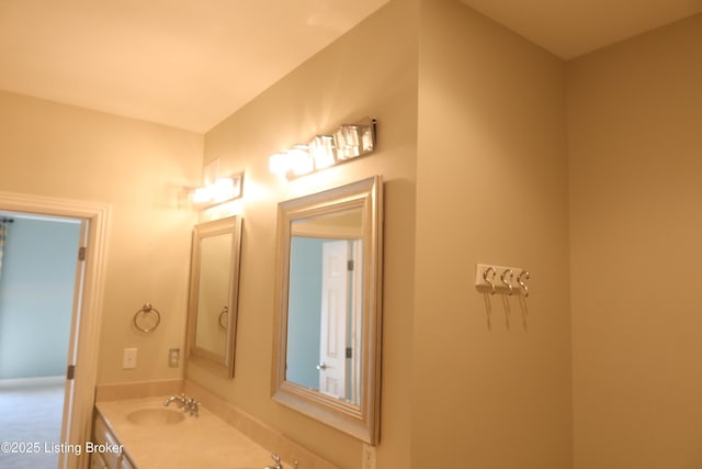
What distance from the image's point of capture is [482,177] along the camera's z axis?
164cm

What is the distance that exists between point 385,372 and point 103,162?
2296 millimetres

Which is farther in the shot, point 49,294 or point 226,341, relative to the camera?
point 49,294

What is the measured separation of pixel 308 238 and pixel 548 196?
1.01 meters

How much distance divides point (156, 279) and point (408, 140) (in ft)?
6.95

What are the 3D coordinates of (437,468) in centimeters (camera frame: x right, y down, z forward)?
(26, 71, 141)

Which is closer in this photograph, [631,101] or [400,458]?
[400,458]

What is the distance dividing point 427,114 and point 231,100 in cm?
149

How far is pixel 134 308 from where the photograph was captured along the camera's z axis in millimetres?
2869

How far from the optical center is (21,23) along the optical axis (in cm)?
191

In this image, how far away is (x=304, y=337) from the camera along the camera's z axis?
1.94 meters

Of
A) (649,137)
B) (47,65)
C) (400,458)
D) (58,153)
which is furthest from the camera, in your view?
(58,153)

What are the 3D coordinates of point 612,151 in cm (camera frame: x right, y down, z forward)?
(106, -34, 187)

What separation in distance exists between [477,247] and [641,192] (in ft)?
2.37

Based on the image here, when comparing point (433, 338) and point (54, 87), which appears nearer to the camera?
point (433, 338)

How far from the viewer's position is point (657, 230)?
1.72m

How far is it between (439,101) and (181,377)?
7.94 ft

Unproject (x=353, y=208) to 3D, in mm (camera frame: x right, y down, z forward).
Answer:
(10, -97, 1704)

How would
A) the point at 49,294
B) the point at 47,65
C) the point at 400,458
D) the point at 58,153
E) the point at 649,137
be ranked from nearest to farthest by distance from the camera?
the point at 400,458 → the point at 649,137 → the point at 47,65 → the point at 58,153 → the point at 49,294

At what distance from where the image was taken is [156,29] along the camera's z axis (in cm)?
191

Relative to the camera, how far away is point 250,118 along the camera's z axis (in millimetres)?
2586

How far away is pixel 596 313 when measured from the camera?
6.12 ft

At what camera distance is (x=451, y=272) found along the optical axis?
4.98ft
